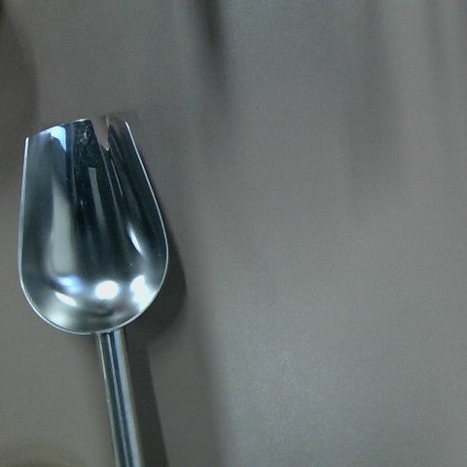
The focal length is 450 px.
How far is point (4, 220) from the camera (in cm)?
33.0
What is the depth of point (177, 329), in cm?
33.9
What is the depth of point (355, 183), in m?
0.332
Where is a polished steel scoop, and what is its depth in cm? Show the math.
Location: (93, 247)
Opposite edges: (24, 291), (157, 291)
Size in the image = 157 - 24 = 133 px
Real size: about 8.5 cm
Depth = focal length * real size / size in the image = 450 * 8.5 / 133 = 28.8 cm
